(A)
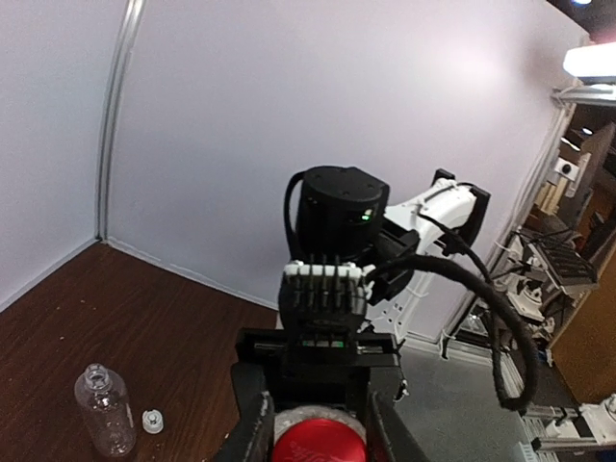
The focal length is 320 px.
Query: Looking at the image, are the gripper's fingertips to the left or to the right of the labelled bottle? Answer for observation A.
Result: right
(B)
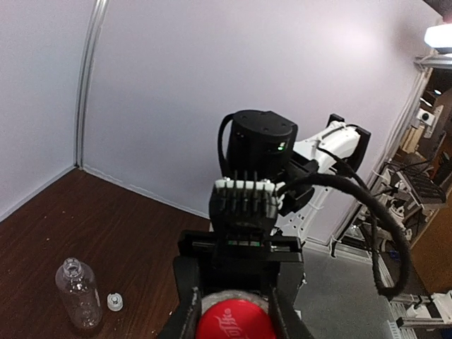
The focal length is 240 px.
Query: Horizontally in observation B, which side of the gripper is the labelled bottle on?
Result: left
